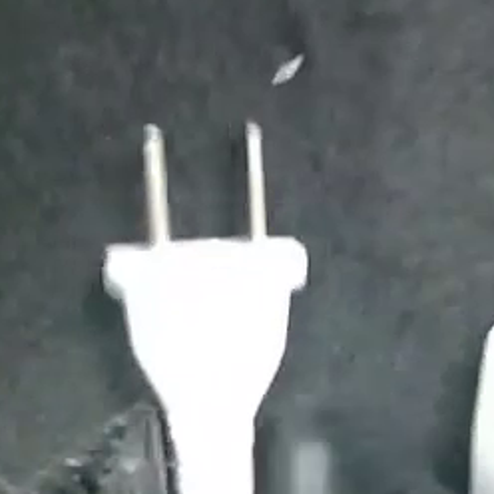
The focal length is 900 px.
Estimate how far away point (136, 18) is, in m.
0.113
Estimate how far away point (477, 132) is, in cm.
12.2
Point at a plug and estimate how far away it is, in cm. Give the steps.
Position in the image: (204, 299)
Endpoints: (133, 350), (289, 300)
Span in pixels = √((289 − 133)² + (350 − 300)²) = 164 px
True span ≈ 2.0 cm
Distance = focal length × true span / span in pixels = 900 × 2.0 / 164 = 11.0 cm
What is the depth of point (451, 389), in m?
0.129
